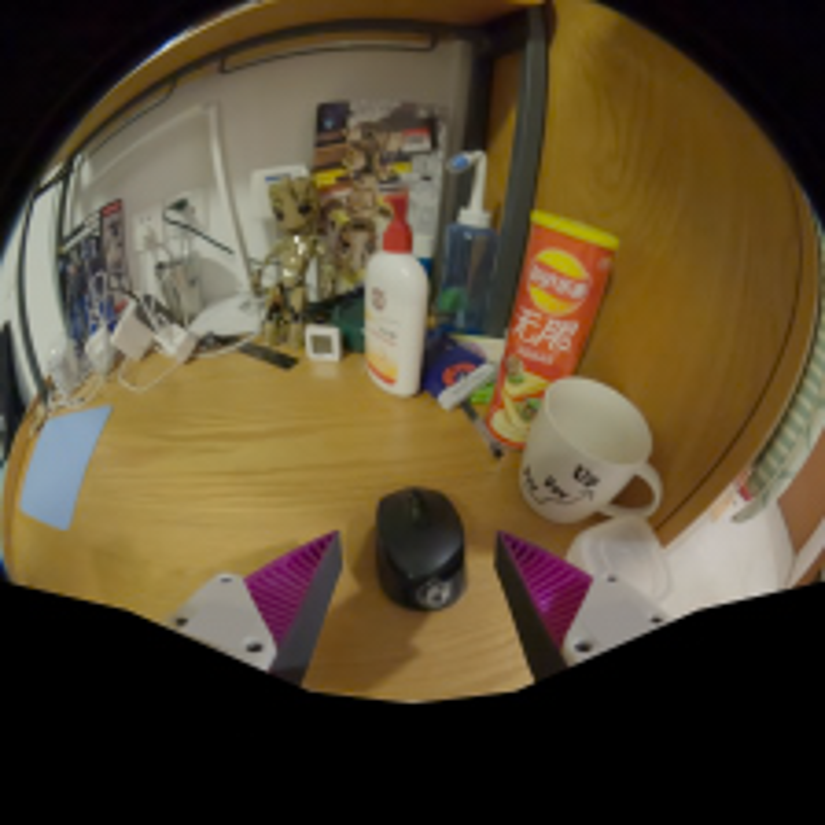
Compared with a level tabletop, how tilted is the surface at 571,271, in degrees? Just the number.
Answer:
89
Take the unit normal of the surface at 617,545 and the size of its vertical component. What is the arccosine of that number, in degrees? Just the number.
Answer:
9
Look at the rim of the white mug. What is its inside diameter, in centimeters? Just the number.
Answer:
8.6
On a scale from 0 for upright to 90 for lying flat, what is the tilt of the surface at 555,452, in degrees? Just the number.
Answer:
1
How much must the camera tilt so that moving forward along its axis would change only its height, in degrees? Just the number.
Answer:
48
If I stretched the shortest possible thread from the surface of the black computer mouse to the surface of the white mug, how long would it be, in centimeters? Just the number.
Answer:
6.8
